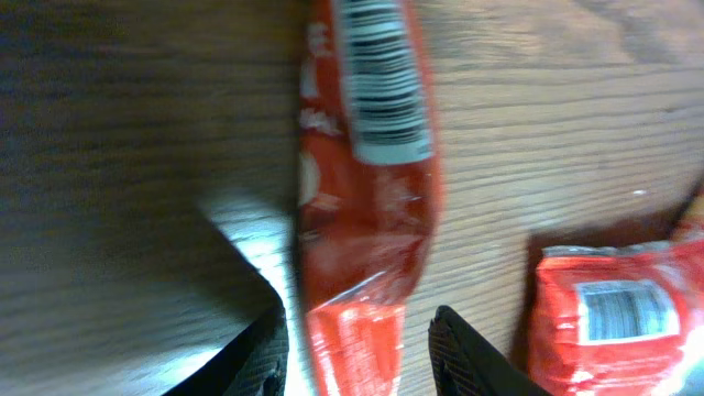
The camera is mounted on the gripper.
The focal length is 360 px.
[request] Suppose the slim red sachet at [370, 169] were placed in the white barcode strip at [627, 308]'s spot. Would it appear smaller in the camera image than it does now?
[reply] Yes.
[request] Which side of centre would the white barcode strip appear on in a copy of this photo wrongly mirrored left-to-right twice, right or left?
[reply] Right.
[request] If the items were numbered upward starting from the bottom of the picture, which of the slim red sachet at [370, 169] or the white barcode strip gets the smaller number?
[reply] The white barcode strip.
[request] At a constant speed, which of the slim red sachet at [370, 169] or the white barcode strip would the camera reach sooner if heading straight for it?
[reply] The slim red sachet.
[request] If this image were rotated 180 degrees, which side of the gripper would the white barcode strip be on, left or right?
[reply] Left.
